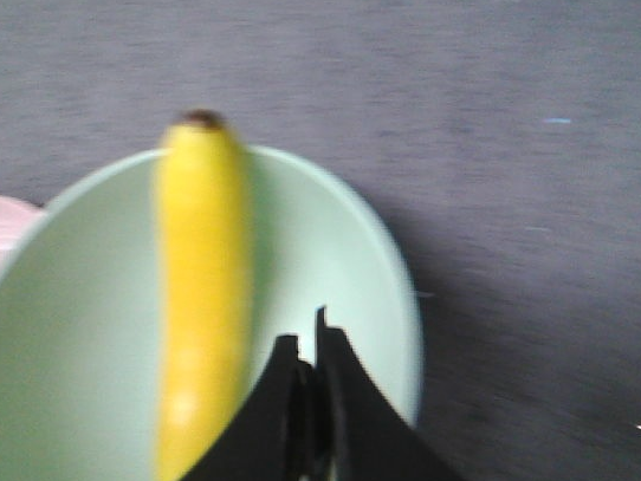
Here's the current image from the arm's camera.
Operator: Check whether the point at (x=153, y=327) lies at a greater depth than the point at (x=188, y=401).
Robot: Yes.
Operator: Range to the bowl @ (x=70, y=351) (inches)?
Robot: Somewhere near 11.9 in.
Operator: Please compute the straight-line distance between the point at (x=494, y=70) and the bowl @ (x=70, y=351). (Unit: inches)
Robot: About 11.7 in, straight-line.
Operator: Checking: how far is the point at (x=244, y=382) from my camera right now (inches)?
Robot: Roughly 11.6 in from the viewpoint.
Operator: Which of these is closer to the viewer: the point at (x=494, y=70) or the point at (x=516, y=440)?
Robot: The point at (x=516, y=440) is closest.
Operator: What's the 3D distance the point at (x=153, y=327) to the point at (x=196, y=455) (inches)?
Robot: They're about 3.6 in apart.
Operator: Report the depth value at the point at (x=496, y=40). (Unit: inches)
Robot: Close to 14.7 in.
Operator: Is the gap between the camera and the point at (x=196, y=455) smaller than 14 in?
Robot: Yes.
